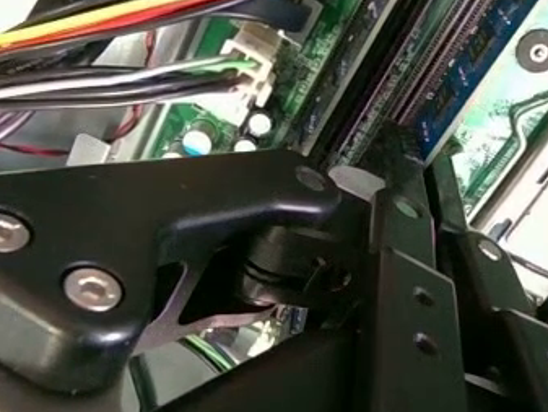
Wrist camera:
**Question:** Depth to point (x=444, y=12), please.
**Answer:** Its depth is about 159 millimetres.

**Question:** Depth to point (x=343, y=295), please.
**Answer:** Its depth is about 108 millimetres.

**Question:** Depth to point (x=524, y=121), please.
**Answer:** Its depth is about 174 millimetres.

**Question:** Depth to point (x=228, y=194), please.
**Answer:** Its depth is about 104 millimetres.

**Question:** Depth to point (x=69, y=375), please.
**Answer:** Its depth is about 74 millimetres.

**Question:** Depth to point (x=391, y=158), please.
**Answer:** Its depth is about 146 millimetres.

